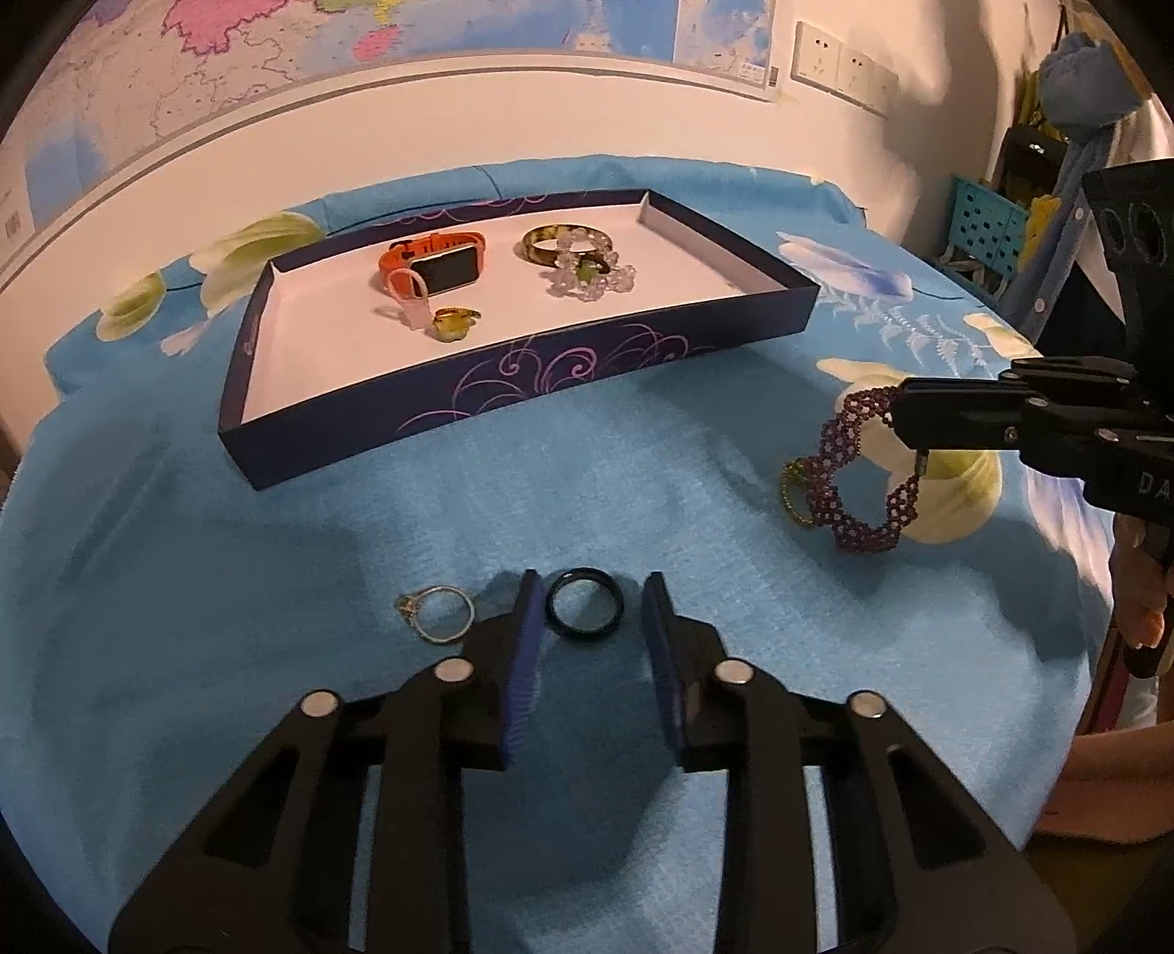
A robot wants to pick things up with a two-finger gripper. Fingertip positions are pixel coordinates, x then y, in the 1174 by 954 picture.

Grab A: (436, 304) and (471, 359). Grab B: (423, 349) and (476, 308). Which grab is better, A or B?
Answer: B

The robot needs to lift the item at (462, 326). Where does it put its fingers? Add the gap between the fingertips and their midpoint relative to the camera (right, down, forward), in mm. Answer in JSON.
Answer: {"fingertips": [[414, 336], [501, 321]], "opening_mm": 44, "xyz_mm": [-66, -71, 208]}

